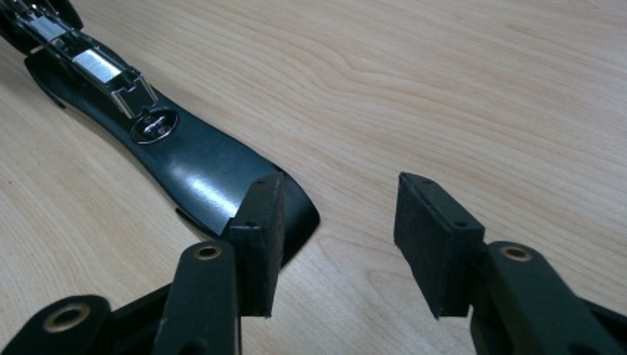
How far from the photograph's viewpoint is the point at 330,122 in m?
0.200

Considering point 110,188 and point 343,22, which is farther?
point 343,22

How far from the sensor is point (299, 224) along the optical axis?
0.153 meters

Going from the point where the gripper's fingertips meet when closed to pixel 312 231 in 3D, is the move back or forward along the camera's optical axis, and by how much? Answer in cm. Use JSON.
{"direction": "forward", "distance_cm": 4.6}

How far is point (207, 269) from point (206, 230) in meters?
0.094

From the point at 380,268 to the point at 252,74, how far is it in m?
0.159

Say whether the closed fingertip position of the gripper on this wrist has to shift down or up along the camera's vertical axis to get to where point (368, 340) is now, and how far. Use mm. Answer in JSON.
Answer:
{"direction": "down", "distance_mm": 61}

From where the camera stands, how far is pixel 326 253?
0.504 ft

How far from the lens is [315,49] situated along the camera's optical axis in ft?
0.789

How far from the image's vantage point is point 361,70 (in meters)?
0.225

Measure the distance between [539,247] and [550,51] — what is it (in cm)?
15.6

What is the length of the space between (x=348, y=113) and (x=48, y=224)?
17.9cm

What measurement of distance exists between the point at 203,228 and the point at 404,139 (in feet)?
0.398

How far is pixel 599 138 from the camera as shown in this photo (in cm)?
18.2

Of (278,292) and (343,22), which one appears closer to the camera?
(278,292)

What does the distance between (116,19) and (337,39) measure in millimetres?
197

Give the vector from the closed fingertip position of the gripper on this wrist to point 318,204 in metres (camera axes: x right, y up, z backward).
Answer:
(-0.006, -0.008, -0.056)

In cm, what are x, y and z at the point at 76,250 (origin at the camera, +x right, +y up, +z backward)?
(-12.0, -3.7, -16.1)

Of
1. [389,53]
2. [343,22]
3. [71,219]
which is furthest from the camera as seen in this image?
[343,22]

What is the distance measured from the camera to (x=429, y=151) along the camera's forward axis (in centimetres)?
18.3

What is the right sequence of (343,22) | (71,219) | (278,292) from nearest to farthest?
(278,292)
(71,219)
(343,22)

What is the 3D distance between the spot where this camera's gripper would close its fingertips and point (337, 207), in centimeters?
5.5

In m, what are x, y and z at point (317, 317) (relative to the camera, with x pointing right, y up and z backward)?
(0.002, -0.061, -0.139)

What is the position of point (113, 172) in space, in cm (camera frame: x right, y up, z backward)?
(-11.7, 0.3, -18.8)

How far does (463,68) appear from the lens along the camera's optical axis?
220 millimetres

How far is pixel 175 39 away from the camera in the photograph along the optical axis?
0.259 m
